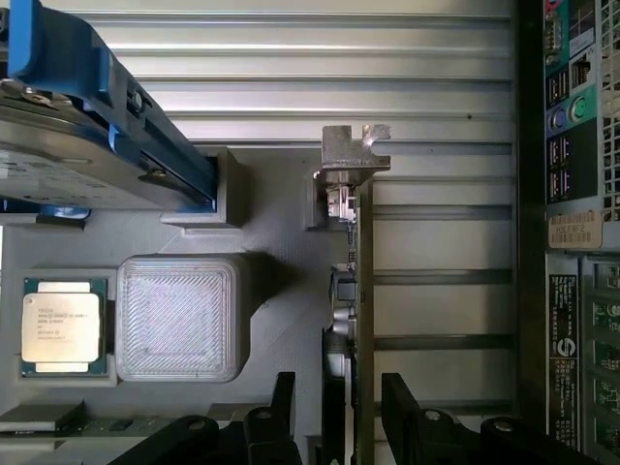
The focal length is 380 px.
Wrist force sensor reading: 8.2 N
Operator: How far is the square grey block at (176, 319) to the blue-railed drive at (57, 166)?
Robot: The blue-railed drive at (57, 166) lies at a distance from the square grey block at (176, 319) of about 77 millimetres.
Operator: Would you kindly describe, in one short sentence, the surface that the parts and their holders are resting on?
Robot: They are resting on a ribbed, silver-coloured metal surface.
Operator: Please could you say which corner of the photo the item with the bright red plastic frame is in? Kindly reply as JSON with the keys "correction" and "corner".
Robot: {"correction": "The plastic frame is blue, not red.", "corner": "top left"}
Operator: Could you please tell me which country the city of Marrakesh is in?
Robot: Morocco
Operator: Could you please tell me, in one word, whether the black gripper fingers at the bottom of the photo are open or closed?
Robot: Open
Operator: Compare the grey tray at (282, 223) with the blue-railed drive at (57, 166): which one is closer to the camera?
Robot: Comparing the grey tray at (282, 223) with the blue-railed drive at (57, 166), the nearer to the camera is the blue-railed drive.
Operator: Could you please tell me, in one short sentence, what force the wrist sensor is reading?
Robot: The wrist sensor is reading a force of 8.2 N.
